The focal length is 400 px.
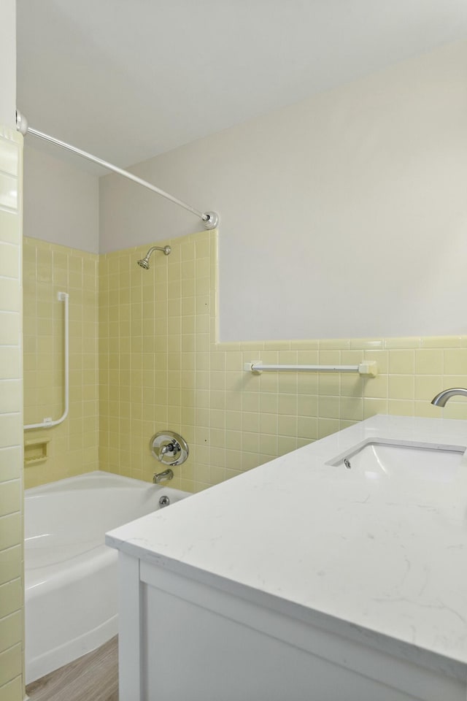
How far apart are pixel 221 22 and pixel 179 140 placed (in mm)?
816

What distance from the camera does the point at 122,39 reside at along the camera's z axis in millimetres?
1519

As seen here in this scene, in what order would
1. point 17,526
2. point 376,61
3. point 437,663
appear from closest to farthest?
point 437,663
point 17,526
point 376,61

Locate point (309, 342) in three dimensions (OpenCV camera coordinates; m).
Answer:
(0.35, -0.04, 1.83)

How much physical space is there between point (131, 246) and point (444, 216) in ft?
5.77

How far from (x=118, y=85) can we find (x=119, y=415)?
1.78 m

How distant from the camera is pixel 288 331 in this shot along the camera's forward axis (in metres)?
1.90

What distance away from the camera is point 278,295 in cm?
193

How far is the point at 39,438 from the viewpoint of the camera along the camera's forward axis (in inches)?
90.7

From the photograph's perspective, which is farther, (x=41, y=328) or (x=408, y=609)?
(x=41, y=328)

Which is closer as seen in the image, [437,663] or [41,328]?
[437,663]

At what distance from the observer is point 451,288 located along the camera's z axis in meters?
1.51

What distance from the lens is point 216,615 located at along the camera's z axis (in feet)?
1.55

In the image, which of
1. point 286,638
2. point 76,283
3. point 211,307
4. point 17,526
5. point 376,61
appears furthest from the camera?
point 76,283

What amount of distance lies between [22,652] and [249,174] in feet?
6.96

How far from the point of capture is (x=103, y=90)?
5.94ft

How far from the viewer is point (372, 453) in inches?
46.3

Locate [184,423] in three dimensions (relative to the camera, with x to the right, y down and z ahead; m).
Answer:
(-0.27, 0.41, 2.22)

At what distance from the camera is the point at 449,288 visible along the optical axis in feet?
4.97

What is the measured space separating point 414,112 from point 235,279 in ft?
3.39

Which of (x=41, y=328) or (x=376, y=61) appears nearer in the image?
(x=376, y=61)

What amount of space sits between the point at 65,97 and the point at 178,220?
765 millimetres

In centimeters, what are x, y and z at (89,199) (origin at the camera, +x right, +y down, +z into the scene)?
(-95, -99, 262)
